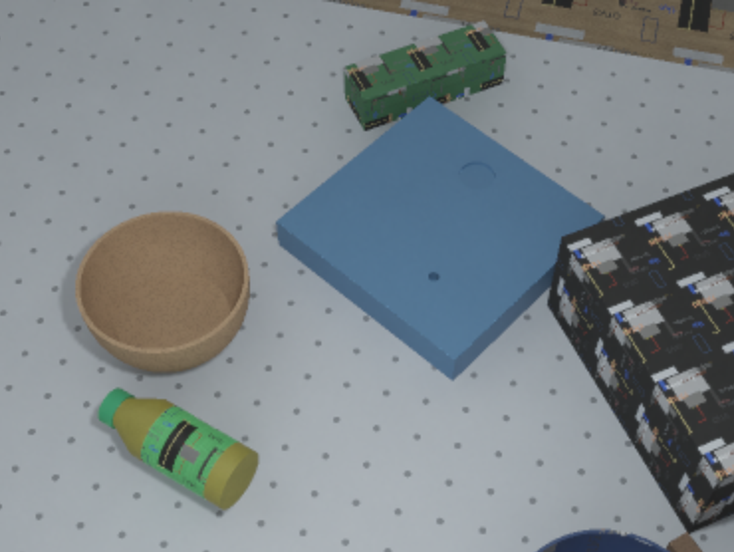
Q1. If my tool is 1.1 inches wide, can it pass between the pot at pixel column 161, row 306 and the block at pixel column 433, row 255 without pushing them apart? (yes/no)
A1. yes

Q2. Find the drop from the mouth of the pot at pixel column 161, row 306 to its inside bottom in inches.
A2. approx. 2.3 inches

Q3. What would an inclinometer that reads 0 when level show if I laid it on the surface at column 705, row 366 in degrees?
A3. approx. 0 degrees

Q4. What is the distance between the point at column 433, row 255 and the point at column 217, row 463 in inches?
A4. approx. 10.3 inches

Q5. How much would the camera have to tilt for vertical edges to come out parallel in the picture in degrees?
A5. approx. 55 degrees

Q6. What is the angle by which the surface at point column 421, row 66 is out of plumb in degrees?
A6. approx. 89 degrees

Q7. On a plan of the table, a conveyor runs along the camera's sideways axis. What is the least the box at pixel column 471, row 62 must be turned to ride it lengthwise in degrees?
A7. approx. 24 degrees

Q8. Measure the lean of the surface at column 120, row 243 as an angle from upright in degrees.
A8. approx. 6 degrees

